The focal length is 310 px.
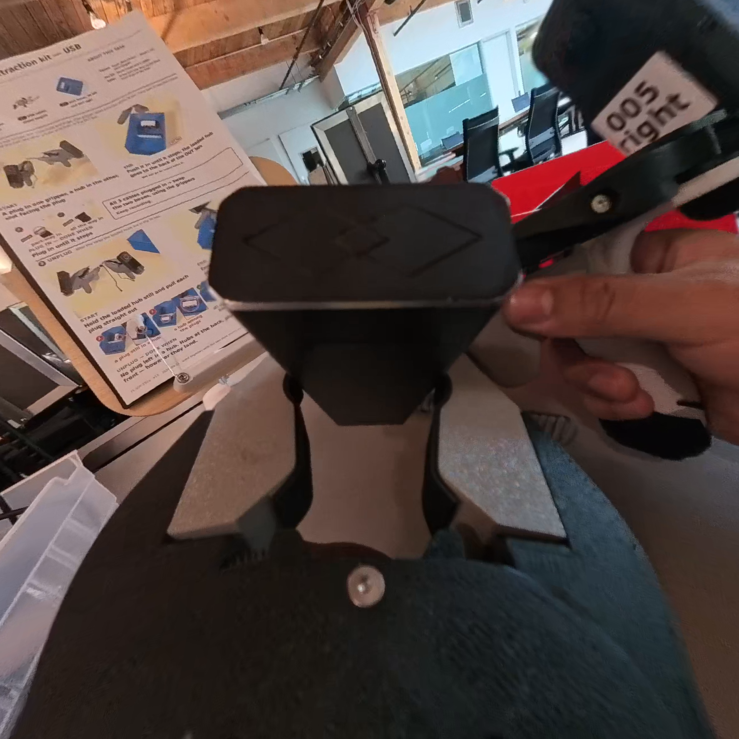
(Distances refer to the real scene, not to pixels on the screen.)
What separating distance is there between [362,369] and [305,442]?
0.083 feet

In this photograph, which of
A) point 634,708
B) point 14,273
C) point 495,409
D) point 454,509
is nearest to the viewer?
point 634,708

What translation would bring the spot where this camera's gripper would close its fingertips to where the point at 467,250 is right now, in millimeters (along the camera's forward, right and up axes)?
(-102, 16, 4)

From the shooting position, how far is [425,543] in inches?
7.04

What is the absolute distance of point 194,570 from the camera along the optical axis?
55 millimetres

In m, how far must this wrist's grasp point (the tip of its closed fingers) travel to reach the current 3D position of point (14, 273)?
0.42

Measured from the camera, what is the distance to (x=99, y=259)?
350 millimetres

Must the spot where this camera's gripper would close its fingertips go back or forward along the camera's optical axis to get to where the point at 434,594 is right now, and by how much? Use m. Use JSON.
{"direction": "back", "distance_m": 0.103}

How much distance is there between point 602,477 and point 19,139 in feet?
2.14

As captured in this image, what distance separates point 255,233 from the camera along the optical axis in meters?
0.05

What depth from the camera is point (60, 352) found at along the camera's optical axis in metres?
1.52

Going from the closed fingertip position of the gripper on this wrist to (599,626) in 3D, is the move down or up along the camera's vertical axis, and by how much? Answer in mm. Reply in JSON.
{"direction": "down", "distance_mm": 55}

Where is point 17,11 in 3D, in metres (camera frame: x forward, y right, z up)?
(2.850, -3.235, 3.288)

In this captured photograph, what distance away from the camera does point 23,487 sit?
24.0 centimetres

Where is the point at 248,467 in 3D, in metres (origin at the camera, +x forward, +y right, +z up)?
(0.074, -0.029, -0.023)

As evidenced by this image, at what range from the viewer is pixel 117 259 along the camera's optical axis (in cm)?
35.5

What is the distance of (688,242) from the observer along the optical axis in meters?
0.12

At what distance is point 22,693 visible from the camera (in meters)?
0.15

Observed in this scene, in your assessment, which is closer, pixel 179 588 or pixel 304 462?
pixel 179 588

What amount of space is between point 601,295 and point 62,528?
32.9cm

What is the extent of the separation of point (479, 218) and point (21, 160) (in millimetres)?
559

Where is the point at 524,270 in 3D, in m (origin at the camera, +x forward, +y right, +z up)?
(0.122, 0.061, 0.039)

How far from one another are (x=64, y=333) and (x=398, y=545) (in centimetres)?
39.5

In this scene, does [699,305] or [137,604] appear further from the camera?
[699,305]

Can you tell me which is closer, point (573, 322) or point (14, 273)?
point (573, 322)

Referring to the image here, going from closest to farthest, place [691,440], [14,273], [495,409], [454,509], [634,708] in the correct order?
1. [634,708]
2. [454,509]
3. [495,409]
4. [691,440]
5. [14,273]

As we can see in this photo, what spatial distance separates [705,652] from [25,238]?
1.942 feet
